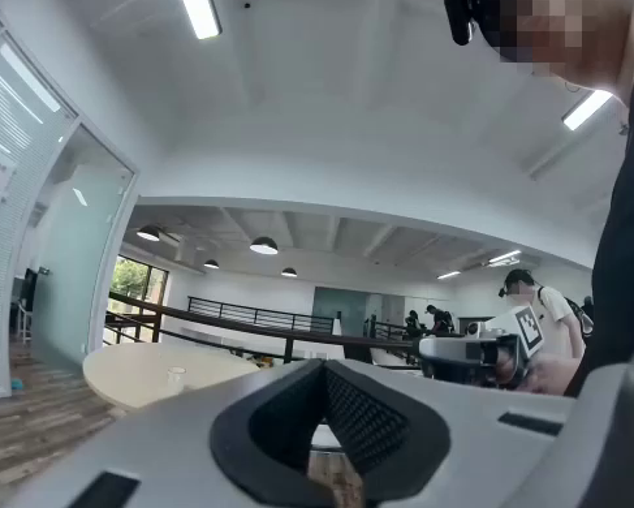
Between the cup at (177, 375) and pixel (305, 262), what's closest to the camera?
The cup at (177, 375).
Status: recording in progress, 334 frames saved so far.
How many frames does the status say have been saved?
334 frames
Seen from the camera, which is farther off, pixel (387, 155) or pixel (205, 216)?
Pixel (205, 216).
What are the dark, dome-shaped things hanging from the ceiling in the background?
Pendant lamps
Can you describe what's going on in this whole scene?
This is a bright indoor space with white walls, a high ceiling, dark railings and hanging lamps. A gripper fills the foreground, with a rounded pale table behind it and a glass door on the left. Several people are around on the right, including one in a cap and a light shirt.
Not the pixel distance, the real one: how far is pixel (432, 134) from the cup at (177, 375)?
About 3.11 m.
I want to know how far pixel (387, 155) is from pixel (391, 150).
About 0.10 m.
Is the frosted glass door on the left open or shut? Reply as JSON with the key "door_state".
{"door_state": "open"}
